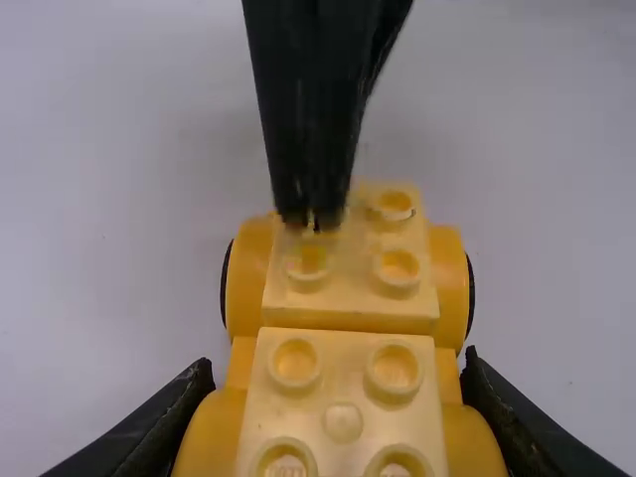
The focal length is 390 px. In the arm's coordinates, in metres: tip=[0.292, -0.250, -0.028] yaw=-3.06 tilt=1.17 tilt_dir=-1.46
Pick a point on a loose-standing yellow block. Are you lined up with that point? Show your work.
Loose-standing yellow block: at (343, 404)
Spot straight below the gripper: (328, 383)
Offset right in the picture ≈ 0.004 m
Offset up in the picture ≈ -0.015 m
Picture right, in the arm's axes = (cos(yaw), sin(yaw)) = (cos(-3.06), sin(-3.06)) = (-0.997, -0.082)
Picture up, in the arm's axes = (-sin(yaw), cos(yaw)) = (0.082, -0.997)
Move = offset right * picture right + offset up * picture up = 0.004 * (-0.997, -0.082) + (-0.015) * (0.082, -0.997) = (-0.005, 0.015) m
Goal = tip + move = (0.292, -0.250) + (-0.005, 0.015) = (0.287, -0.235) m
Length of the move = sqrt((-0.005)^2 + 0.015^2) = 0.016 m
Lined up (within 0.02 m)? 0.016 < 0.02, so yes
